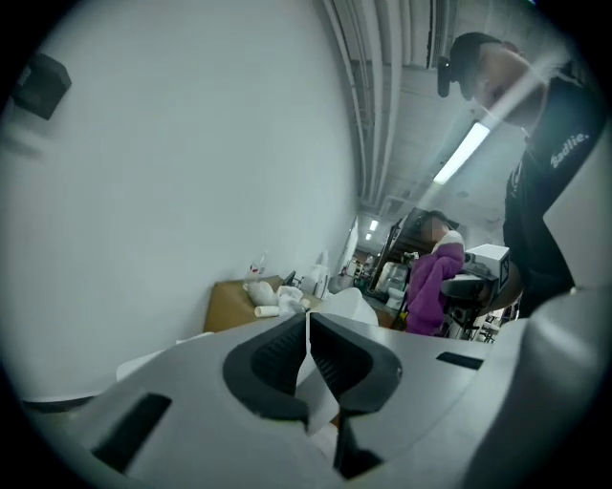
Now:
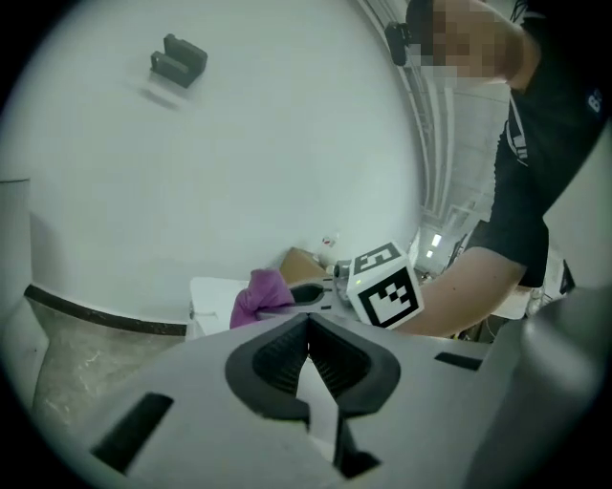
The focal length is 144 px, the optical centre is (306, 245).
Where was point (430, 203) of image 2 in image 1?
[367, 195]
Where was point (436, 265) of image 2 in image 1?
[375, 245]
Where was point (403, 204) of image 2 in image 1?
[339, 200]
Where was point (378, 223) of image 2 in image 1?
[315, 225]
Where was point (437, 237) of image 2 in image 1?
[374, 222]
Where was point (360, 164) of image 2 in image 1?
[289, 169]
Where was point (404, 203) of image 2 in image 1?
[341, 198]
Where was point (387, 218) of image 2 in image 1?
[324, 216]
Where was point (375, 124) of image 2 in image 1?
[309, 120]
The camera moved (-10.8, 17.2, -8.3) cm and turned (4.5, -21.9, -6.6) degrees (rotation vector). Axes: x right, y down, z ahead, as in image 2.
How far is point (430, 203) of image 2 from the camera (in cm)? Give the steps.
Same point in image 1: (367, 195)
Lens distortion: too large to triangulate
Depth by eye ≈ 243.0 cm
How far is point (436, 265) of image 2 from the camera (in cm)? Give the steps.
Same point in image 1: (375, 245)
Lens distortion: too large to triangulate
Depth by eye ≈ 418.1 cm
